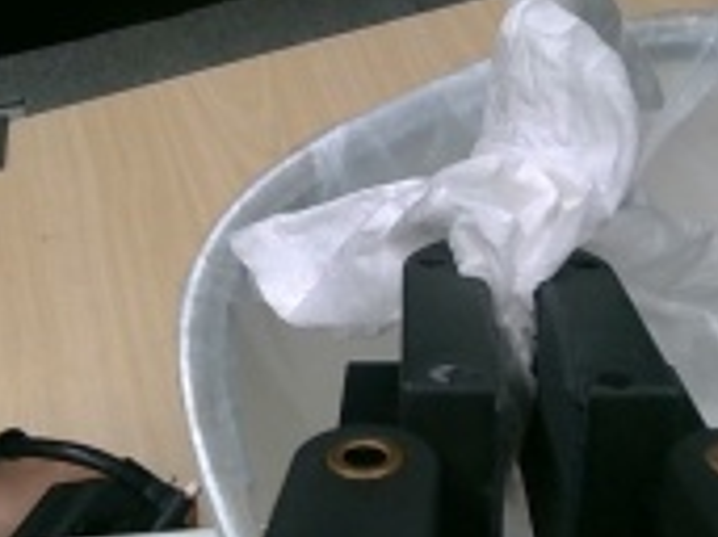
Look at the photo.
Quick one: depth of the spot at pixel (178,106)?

It's 578 mm away.

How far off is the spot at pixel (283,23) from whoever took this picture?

1402 mm from the camera.

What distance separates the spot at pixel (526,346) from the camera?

Somewhere near 95 mm.

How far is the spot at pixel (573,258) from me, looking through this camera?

The depth is 108 mm.

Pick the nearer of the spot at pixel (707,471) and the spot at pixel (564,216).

Pretty sure it's the spot at pixel (707,471).

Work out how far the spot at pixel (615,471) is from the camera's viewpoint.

Close to 74 mm.

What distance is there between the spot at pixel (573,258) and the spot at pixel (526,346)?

18 mm

